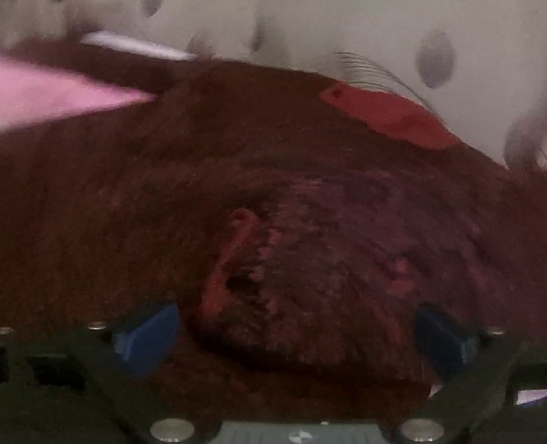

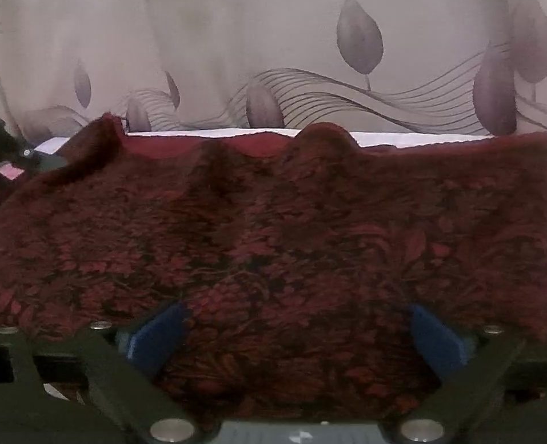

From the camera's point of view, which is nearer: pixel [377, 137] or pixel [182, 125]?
pixel [377, 137]
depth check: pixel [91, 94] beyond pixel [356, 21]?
yes
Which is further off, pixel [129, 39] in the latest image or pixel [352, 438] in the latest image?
pixel [129, 39] in the latest image
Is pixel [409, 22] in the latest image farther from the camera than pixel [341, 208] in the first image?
yes
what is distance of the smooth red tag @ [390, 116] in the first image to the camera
about 18.9 inches
